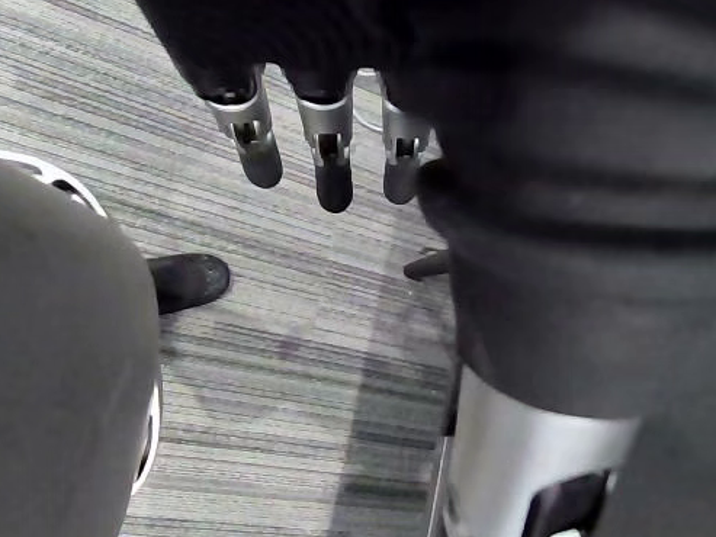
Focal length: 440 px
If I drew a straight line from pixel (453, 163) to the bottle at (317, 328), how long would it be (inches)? Not visible
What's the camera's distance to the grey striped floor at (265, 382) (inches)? 23.5
